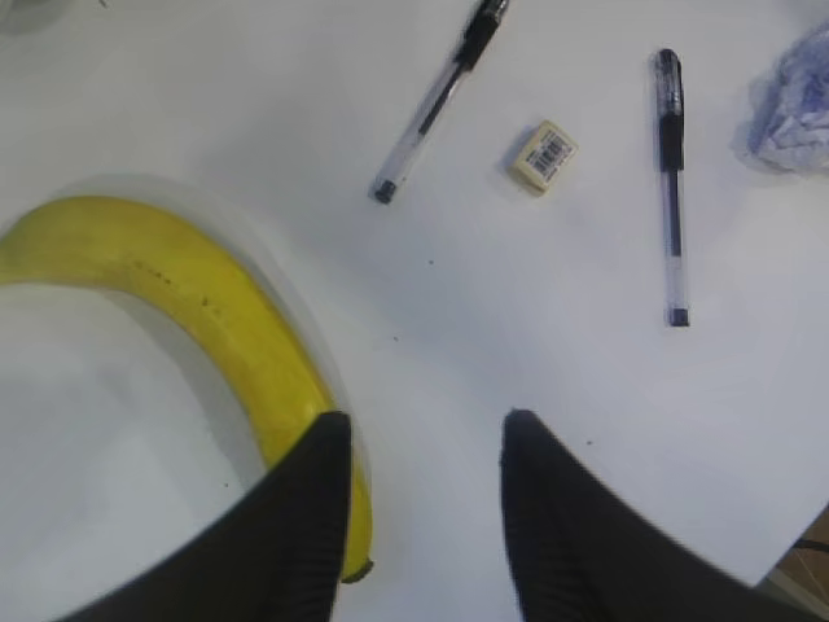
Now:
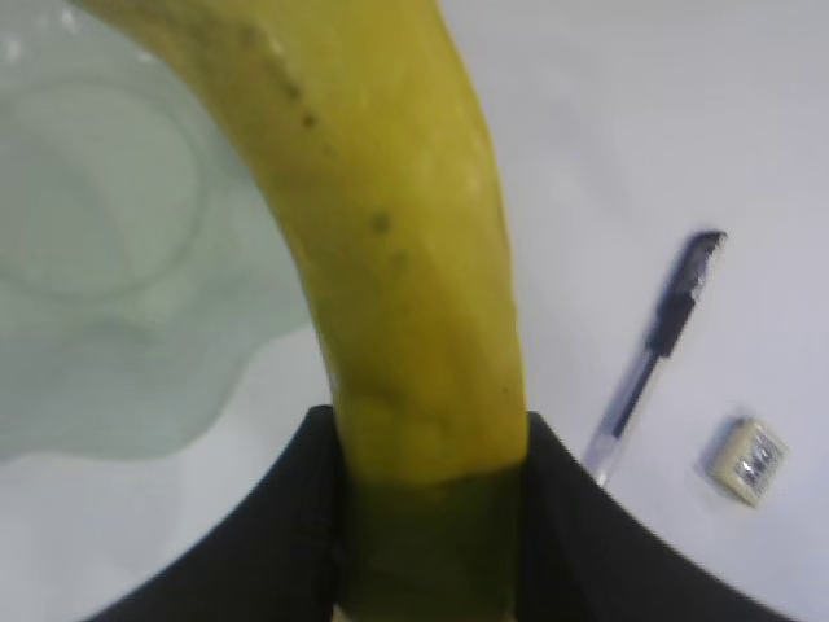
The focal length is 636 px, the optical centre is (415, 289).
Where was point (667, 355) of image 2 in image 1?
[470, 69]
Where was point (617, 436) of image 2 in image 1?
[423, 132]
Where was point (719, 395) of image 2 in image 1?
[520, 108]
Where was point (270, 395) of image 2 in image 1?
[89, 76]
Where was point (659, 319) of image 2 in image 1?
[466, 40]
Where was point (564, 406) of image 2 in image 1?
[376, 107]
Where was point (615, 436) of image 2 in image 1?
[421, 132]
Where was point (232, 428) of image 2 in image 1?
[52, 101]
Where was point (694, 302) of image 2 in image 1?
[497, 25]
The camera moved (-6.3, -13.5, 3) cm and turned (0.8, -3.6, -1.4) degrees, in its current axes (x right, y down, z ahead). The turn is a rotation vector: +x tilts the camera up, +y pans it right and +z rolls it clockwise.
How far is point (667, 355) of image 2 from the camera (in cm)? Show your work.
Same point in image 1: (470, 69)
Lens distortion: small
Corrected for the turn = (470, 69) rotated by (-0.8, 3.6, 1.4) degrees = (515, 79)
Shift in y = 79 − 355 = -276 px
Pixels from centre = 79 − 289 = -210 px
Depth = (focal length × move down − pixels from centre × move ahead) / shift = (636 × (-13.5) − (-210) × 3) / (-276) = (-8586 − (-630)) / (-276) = -7956 / (-276) = 28.8 cm
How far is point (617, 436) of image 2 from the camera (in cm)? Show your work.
Same point in image 1: (423, 132)
Lens distortion: small
Corrected for the turn = (423, 132) rotated by (-0.8, 3.6, 1.4) degrees = (467, 142)
Shift in y = 142 − 436 = -294 px
Pixels from centre = 142 − 289 = -147 px
Depth = (focal length × move down − pixels from centre × move ahead) / shift = (636 × (-13.5) − (-147) × 3) / (-294) = (-8586 − (-441)) / (-294) = -8145 / (-294) = 27.7 cm
